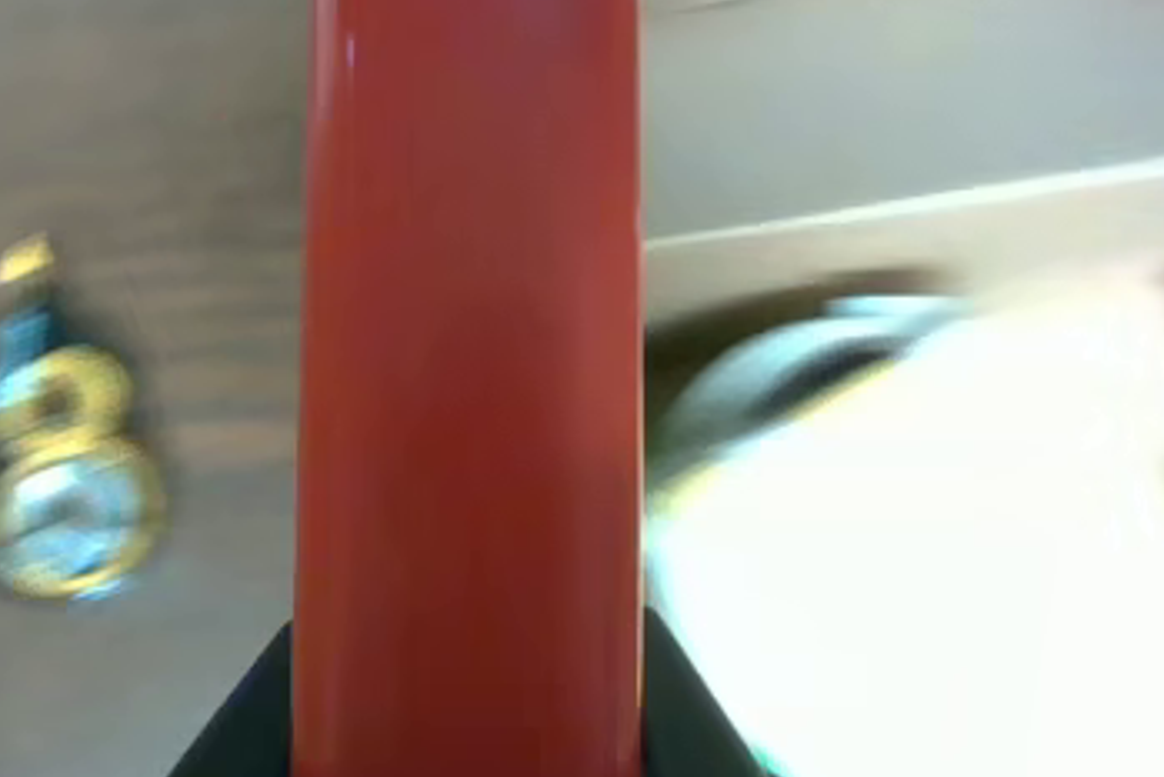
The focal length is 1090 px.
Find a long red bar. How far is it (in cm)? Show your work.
Pixel: (465, 615)
Edges: (305, 336), (638, 336)
Span in the image = 638 - 305 = 333 px
Real span ≈ 2.0 cm
Depth = focal length * real span / span in the image = 1090 * 2.0 / 333 = 6.5 cm
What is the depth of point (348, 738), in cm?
6.1
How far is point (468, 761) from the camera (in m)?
0.06
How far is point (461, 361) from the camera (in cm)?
6.3
